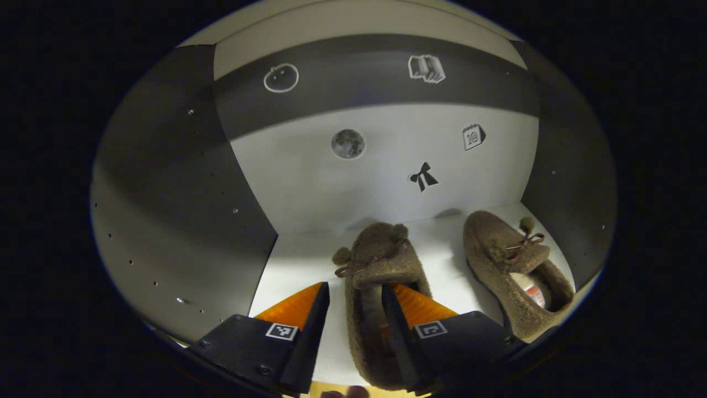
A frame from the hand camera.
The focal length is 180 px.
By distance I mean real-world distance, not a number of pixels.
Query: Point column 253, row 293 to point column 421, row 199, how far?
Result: 29.7 centimetres
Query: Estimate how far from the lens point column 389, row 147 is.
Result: 20.4 centimetres
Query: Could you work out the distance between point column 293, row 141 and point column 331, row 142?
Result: 4.8 centimetres
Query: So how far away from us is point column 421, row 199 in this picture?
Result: 25.3 centimetres
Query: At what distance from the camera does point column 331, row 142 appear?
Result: 20.0 centimetres
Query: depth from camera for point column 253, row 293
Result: 19.2 centimetres
